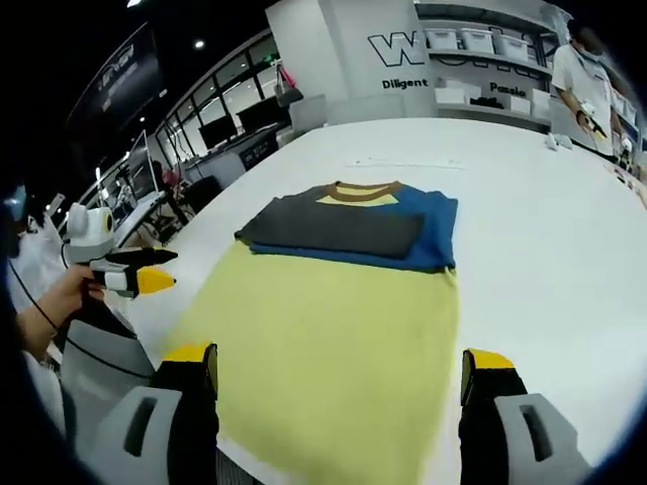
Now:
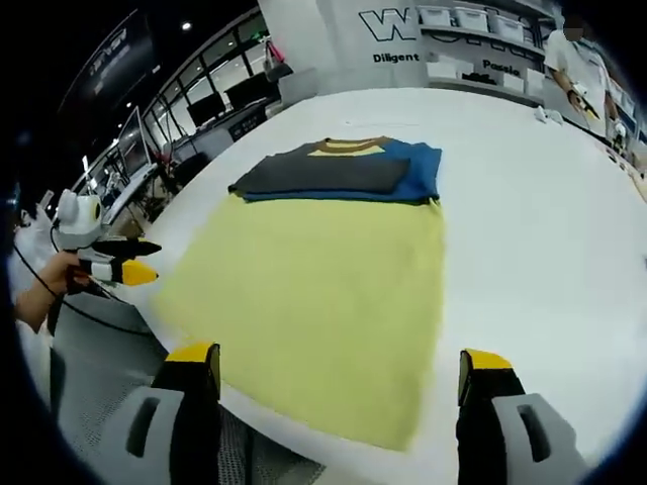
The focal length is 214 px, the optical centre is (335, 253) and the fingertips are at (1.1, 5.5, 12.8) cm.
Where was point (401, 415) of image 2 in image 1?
[404, 472]
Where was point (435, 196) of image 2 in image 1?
[451, 265]
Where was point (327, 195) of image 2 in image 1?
[336, 256]
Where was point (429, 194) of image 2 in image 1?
[444, 262]
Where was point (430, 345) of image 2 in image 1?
[435, 424]
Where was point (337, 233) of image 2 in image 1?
[346, 306]
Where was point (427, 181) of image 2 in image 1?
[442, 244]
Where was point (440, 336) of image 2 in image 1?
[445, 414]
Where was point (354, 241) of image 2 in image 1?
[364, 317]
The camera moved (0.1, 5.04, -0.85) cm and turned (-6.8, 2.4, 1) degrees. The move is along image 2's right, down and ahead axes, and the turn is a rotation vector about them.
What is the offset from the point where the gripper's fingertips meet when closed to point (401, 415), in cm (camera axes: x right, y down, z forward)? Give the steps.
Match in image 1: (404, 472)
Lens distortion: too large to triangulate
Depth by eye ~ 11.0 cm
Right of the camera ~ 4.5 cm
Down from the camera ~ 11.1 cm
From the fingertips = (right, down, depth) - fingertips = (4.5, 11.1, 11.0) - (1.1, 5.5, 12.8) = (3.4, 5.6, -1.8) cm
Would closing now pinch that exact spot? no
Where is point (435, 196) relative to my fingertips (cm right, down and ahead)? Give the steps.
Match in image 1: (451, 265)
Lens distortion: too large to triangulate
Depth by eye ~ 22.1 cm
Right of the camera ~ 11.4 cm
Down from the camera ~ -6.6 cm
From the fingertips = (right, down, depth) - fingertips = (11.4, -6.6, 22.1) - (1.1, 5.5, 12.8) = (10.3, -12.1, 9.3) cm
Would closing now pinch that exact spot? no
